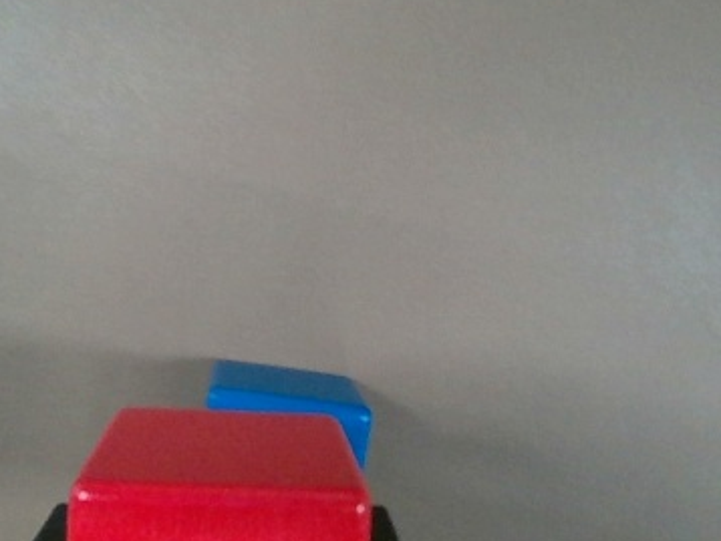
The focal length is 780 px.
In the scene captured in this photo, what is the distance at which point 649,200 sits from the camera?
292 millimetres

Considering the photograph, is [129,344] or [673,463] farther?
[673,463]

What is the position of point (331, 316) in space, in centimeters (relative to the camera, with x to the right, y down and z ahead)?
(-1.1, 1.7, 27.9)

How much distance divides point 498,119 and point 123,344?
0.155 m

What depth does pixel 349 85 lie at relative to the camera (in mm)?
275

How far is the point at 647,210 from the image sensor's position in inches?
11.52

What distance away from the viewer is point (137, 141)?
266 mm

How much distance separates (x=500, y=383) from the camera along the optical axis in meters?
0.290

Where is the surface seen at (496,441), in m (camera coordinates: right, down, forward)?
(0.049, 0.063, 0.291)

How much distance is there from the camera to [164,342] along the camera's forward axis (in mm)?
272

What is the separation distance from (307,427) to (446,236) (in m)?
0.131

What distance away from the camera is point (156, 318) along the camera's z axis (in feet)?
0.889

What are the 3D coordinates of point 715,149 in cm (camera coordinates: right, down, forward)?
(12.7, -4.4, 29.4)

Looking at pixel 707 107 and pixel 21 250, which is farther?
pixel 707 107

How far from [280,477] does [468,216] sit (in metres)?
0.167

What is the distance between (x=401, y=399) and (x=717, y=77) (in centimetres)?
16.2

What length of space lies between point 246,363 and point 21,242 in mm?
90

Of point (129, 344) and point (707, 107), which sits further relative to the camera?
point (707, 107)

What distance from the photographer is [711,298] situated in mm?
298

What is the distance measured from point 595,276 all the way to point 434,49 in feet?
0.329

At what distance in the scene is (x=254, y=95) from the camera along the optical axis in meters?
0.270
